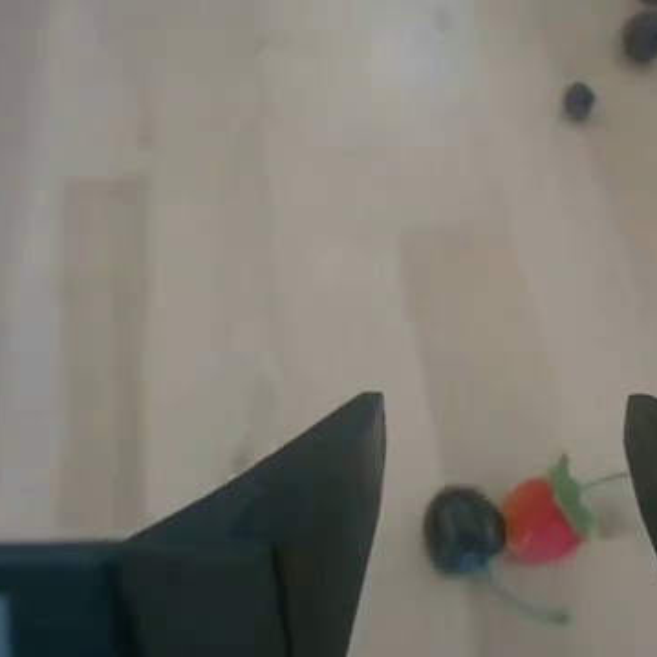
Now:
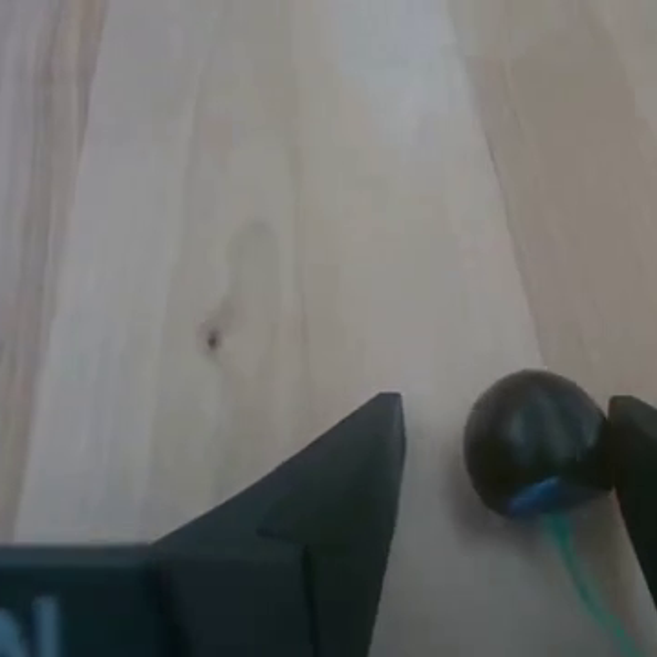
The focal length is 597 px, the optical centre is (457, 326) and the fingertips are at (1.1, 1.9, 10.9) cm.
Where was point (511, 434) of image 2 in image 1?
[445, 523]
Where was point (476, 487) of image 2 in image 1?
[429, 553]
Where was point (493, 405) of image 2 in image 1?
[434, 506]
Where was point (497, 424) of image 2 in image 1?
[437, 517]
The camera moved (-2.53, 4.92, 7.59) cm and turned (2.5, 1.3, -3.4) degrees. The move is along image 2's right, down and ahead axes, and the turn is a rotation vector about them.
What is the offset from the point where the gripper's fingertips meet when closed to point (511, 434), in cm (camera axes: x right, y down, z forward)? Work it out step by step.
In image 1: (445, 523)
Lens distortion: small
Without the rotation = (445, 523) rotated by (-2.5, -1.3, 3.4) degrees = (419, 551)
Shift in y = 551 - 434 = 117 px
Pixels from centre = 551 - 326 = 225 px
Depth = (focal length * move down - pixels from centre * move ahead) / shift = (597 * 4.92 - 225 * 7.59) / 117 = (2937.24 - 1707.75) / 117 = 1229.49 / 117 = 10.5 cm
Right of the camera = (x - centre x) * depth / focal length = (511 - 457) * 10.5 / 597 = 0.9 cm
Down from the camera = (y - centre y) * depth / focal length = (434 - 326) * 10.5 / 597 = 1.9 cm
From the fingertips = (right, down, depth) - fingertips = (0.9, 1.9, 10.5) - (1.1, 1.9, 10.9) = (-0.2, 0.0, -0.4) cm
Would closing now pinch that exact spot? yes
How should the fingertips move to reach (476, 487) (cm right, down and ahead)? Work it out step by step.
In image 1: (429, 553)
Lens distortion: small
Without the rotation = (429, 553) rotated by (-2.5, -1.3, 3.4) degrees = (400, 581)
Shift in y = 581 - 487 = 94 px
Pixels from centre = 581 - 326 = 255 px
Depth = (focal length * move down - pixels from centre * move ahead) / shift = (597 * 4.92 - 255 * 7.59) / 94 = (2937.24 - 1935.45) / 94 = 1001.79 / 94 = 10.7 cm
Right of the camera = (x - centre x) * depth / focal length = (476 - 457) * 10.7 / 597 = 0.3 cm
Down from the camera = (y - centre y) * depth / focal length = (487 - 326) * 10.7 / 597 = 2.9 cm
From the fingertips = (right, down, depth) - fingertips = (0.3, 2.9, 10.7) - (1.1, 1.9, 10.9) = (-0.8, 1.0, -0.2) cm
Would closing now pinch that exact spot? yes
